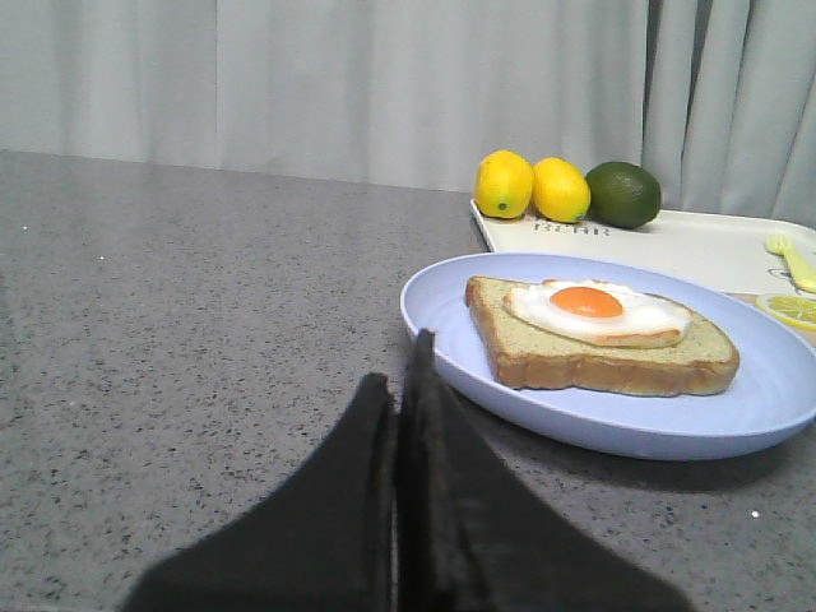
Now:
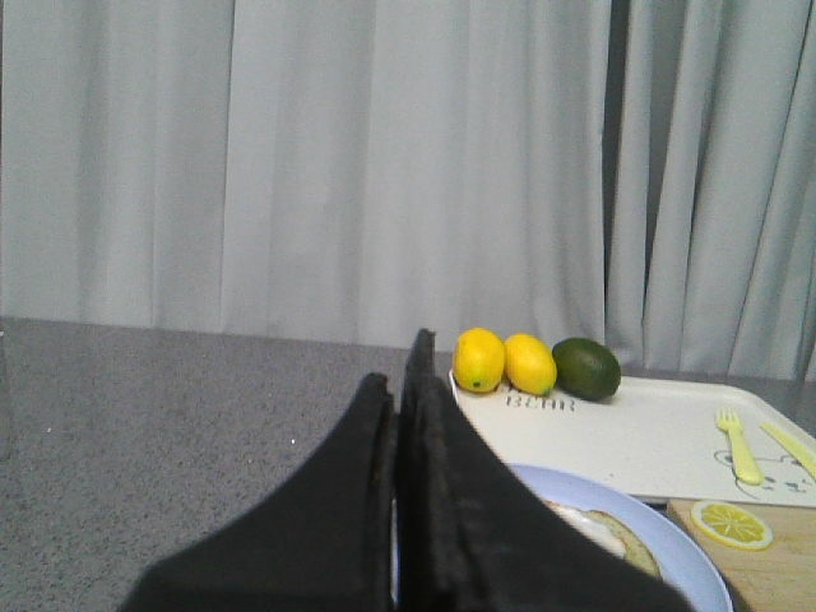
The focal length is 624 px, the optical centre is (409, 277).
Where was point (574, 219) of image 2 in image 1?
[612, 35]
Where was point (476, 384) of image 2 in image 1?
[502, 206]
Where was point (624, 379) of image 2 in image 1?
[662, 210]
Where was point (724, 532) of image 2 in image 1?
[797, 316]
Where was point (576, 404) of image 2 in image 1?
[611, 231]
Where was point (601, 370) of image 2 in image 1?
[641, 191]
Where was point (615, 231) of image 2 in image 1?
[658, 49]
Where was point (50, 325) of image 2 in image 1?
[31, 159]
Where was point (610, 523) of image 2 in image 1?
[668, 302]
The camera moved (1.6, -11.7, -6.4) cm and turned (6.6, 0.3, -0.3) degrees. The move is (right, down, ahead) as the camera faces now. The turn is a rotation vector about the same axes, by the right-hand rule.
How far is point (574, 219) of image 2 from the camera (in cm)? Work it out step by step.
Match in image 1: (612, 35)
Lens distortion: small
With the camera's turn undone = (612, 35) rotated by (-6.6, -0.3, 0.3) degrees = (602, 116)
Parallax in y = 116 − 219 = -103 px
Pixels from centre = 116 − 277 = -161 px
Depth = (focal length × move down − pixels from centre × move ahead) / parallax = (624 × (-11.7) − (-161) × (-6.4)) / (-103) = (-7300.8 − 1030.4) / (-103) = -8331.2 / (-103) = 80.9 cm
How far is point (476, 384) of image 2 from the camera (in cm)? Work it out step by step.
Match in image 1: (502, 206)
Lens distortion: small
With the camera's turn undone = (502, 206) rotated by (-6.6, -0.3, 0.3) degrees = (498, 279)
Parallax in y = 279 − 384 = -105 px
Pixels from centre = 279 − 277 = 2 px
Depth = (focal length × move down − pixels from centre × move ahead) / parallax = (624 × (-11.7) − 2 × (-6.4)) / (-105) = (-7300.8 − (-12.8)) / (-105) = -7288 / (-105) = 69.4 cm
